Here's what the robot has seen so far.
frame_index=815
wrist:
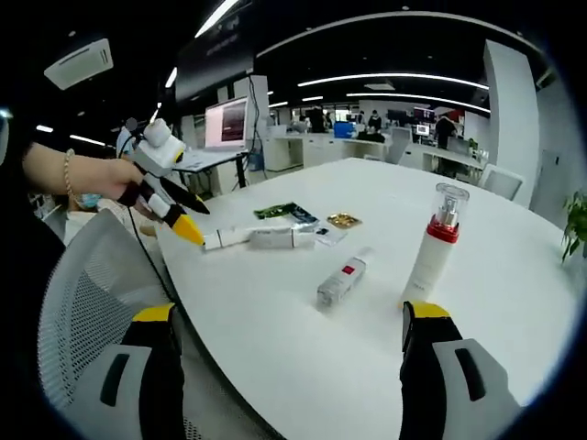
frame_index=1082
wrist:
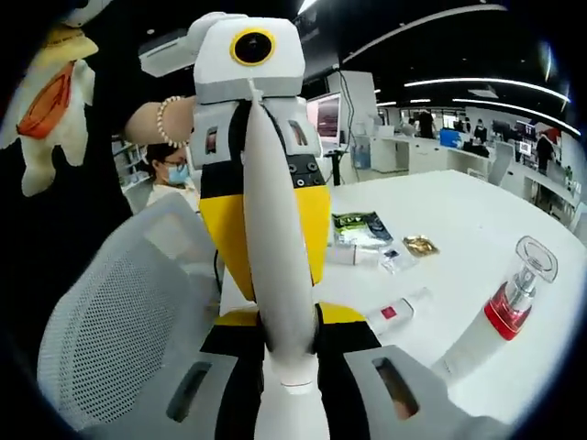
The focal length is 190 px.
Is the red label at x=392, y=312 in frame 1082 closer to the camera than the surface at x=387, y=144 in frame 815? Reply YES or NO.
YES.

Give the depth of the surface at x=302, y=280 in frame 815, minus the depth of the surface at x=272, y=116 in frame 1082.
0.6 feet.

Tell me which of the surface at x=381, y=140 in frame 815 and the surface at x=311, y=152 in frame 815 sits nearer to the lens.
The surface at x=381, y=140 in frame 815.

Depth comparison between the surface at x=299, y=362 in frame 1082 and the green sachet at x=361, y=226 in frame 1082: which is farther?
The green sachet at x=361, y=226 in frame 1082.

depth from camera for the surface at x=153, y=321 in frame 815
Approximately 0.2 feet.

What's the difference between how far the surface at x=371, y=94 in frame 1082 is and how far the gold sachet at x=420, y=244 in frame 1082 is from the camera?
Approximately 11.5 feet.

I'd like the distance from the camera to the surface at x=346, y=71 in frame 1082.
Approximately 11.7 feet.

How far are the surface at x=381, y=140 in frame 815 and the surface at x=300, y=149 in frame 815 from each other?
Approximately 6.3 feet.

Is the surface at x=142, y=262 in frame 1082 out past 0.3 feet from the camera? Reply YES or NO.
YES.

